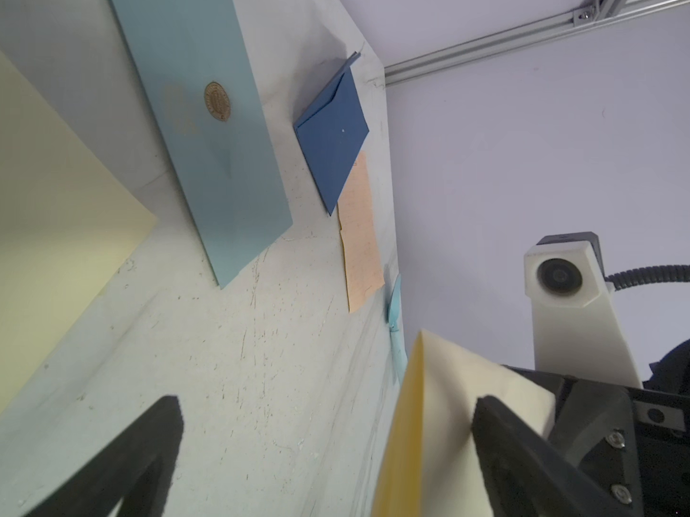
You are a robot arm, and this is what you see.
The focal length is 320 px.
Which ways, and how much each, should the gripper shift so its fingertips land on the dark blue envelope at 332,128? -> Travel 0.0 centimetres to the left, 1.5 centimetres up and 35.7 centimetres forward.
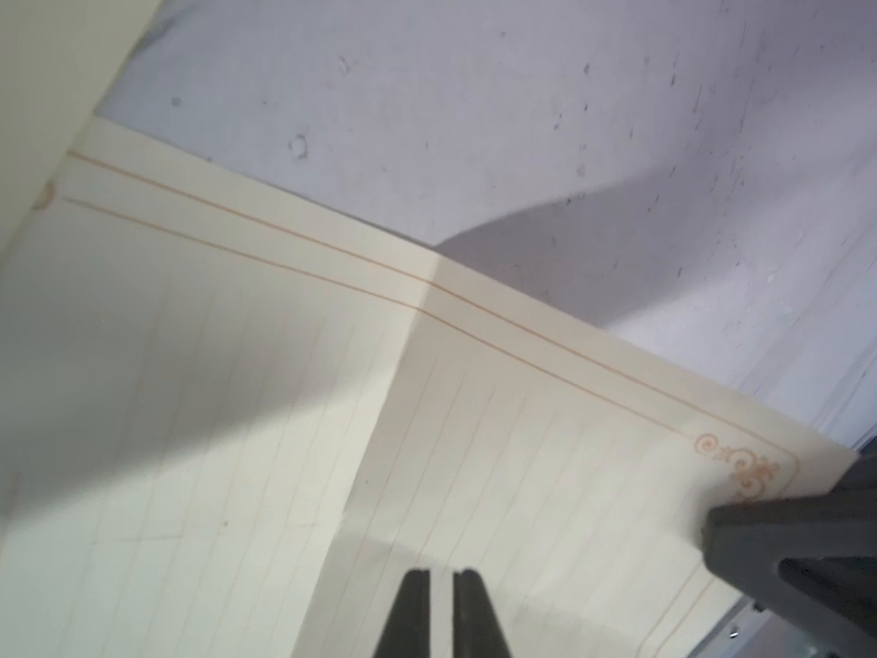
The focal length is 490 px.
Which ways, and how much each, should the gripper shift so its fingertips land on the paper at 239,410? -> Travel 4.6 centimetres to the left, 2.3 centimetres up and 2.6 centimetres forward.
